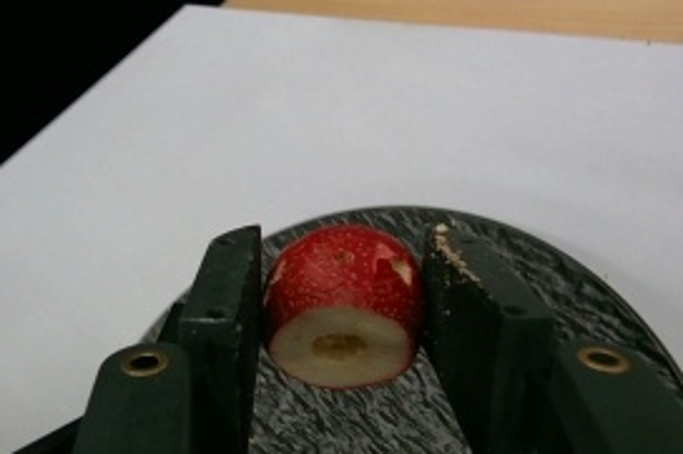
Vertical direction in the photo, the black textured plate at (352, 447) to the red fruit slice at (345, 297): up.
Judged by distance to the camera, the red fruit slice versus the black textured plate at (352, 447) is closer.
